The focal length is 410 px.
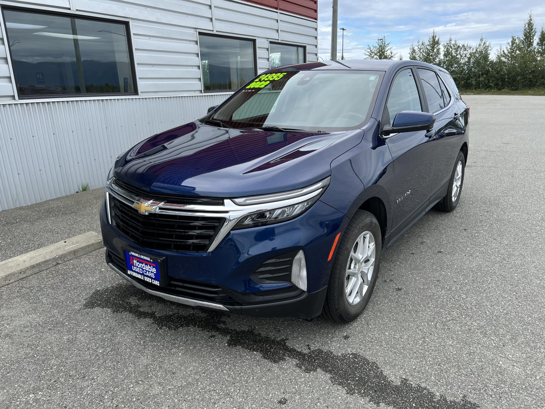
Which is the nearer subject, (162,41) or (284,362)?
(284,362)

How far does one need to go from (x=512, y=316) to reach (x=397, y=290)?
2.63 feet

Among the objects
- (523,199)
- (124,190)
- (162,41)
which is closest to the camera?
(124,190)

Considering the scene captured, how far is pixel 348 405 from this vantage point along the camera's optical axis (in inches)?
83.2

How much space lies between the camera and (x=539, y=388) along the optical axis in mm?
2184

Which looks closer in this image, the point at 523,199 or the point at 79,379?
the point at 79,379

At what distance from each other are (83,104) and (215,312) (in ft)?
14.4

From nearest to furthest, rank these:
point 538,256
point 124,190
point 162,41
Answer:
point 124,190
point 538,256
point 162,41

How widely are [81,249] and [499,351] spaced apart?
143 inches

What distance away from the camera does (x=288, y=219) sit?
2197mm

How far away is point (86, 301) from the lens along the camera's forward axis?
10.5 ft

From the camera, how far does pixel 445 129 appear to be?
418 centimetres

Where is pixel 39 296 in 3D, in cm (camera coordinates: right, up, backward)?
(-188, -74, -329)

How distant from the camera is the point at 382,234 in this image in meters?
3.08

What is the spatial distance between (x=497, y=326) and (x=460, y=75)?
50.3m

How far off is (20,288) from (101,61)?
411cm

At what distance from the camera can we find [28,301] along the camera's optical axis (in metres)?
3.22

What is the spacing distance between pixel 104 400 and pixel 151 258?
0.78m

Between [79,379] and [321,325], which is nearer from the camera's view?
[79,379]

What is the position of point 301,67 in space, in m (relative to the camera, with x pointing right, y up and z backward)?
(0.28, 1.32, -3.93)

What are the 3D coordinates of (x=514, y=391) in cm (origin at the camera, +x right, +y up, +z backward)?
(129, -99, -217)

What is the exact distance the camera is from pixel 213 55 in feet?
27.6

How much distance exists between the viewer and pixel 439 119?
4070mm
